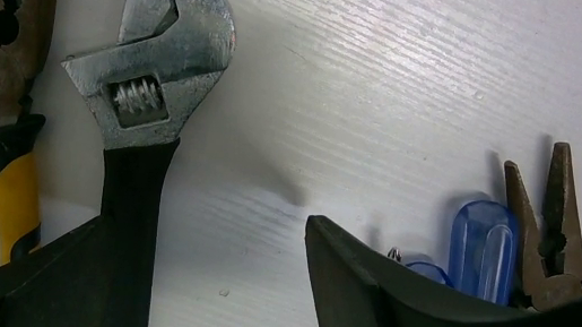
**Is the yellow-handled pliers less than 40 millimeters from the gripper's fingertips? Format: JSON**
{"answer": false}

